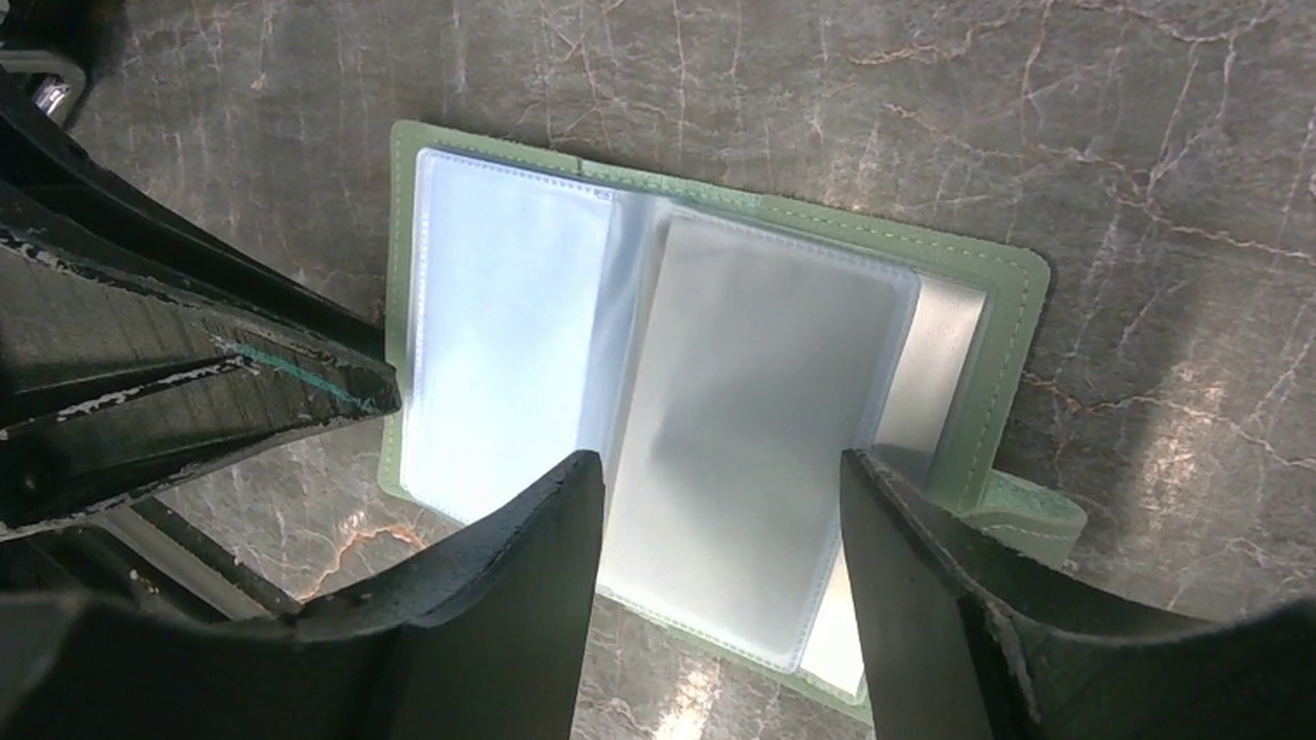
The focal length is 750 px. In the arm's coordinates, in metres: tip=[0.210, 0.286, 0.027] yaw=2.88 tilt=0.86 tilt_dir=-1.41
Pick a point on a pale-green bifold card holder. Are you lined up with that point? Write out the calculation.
Pale-green bifold card holder: pixel (713, 333)
Where the gripper would land if it went straight down: (755, 450)
Gap right in the image: about -0.010 m
Gap up in the image: about 0.025 m
Image right, in the arm's axes = (cos(yaw), sin(yaw)) = (cos(2.88), sin(2.88)) = (-0.966, 0.259)
Image up, in the arm's axes = (-sin(yaw), cos(yaw)) = (-0.259, -0.966)
Move = gap right * image right + gap up * image up = -0.010 * (-0.966, 0.259) + 0.025 * (-0.259, -0.966) = (0.003, -0.027) m
Goal = tip + move = (0.210, 0.286) + (0.003, -0.027) = (0.213, 0.259) m
Distance to move = sqrt(0.003^2 + (-0.027)^2) = 0.027 m
Lined up (within 0.02 m)? 0.027 >= 0.02, so no
